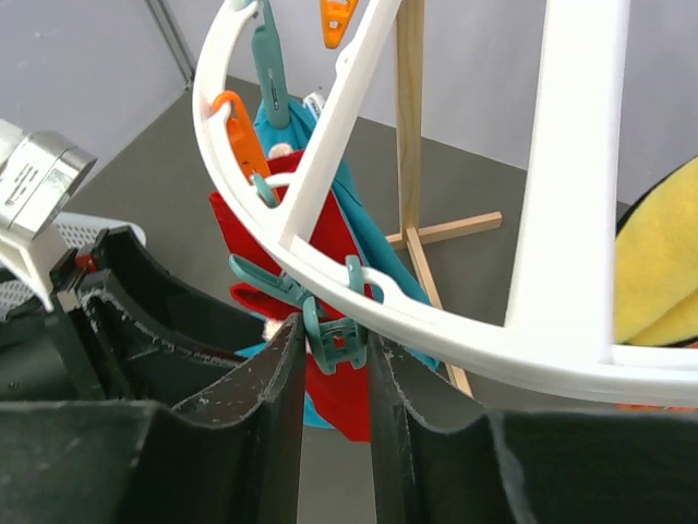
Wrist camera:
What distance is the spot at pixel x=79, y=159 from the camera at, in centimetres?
18.4 cm
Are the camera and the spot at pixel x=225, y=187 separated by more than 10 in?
No
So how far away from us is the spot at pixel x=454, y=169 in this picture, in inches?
27.1 in
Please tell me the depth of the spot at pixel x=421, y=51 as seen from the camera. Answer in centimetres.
36.4 cm
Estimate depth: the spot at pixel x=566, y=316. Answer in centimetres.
11.0 cm
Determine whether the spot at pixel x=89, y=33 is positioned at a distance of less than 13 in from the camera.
No
